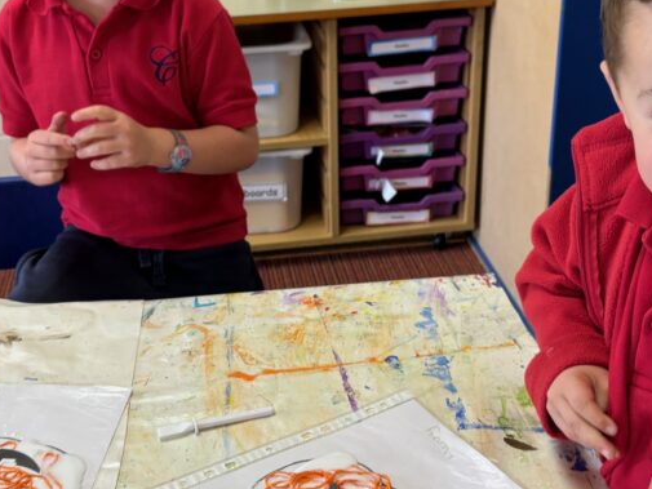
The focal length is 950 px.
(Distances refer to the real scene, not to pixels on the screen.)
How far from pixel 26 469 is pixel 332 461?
257mm

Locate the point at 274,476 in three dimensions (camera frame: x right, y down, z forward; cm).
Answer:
(-4, 19, 79)

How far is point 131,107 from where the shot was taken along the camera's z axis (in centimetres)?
132

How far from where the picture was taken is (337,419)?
0.86 m

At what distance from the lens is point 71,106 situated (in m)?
1.32

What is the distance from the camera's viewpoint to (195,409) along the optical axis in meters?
0.87

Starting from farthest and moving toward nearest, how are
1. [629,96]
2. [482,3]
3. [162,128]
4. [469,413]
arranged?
1. [482,3]
2. [162,128]
3. [469,413]
4. [629,96]

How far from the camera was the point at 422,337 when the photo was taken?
0.97 meters

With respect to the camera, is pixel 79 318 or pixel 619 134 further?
pixel 79 318

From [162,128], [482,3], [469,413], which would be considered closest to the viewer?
[469,413]

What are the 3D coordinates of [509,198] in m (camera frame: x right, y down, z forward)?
(0.43, -0.11, 2.25)

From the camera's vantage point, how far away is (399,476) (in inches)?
31.2

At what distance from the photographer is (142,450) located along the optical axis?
2.71ft

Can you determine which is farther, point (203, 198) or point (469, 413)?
point (203, 198)

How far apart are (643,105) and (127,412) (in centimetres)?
52

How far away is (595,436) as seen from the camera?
783mm

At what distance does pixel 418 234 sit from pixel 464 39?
1.71 feet

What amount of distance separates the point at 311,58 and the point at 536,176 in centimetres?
69

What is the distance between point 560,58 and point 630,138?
3.35ft

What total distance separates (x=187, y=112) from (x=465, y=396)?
657 mm

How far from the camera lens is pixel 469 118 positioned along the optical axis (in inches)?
93.2

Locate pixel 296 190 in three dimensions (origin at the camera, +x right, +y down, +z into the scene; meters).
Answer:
(-0.08, -0.14, 2.41)
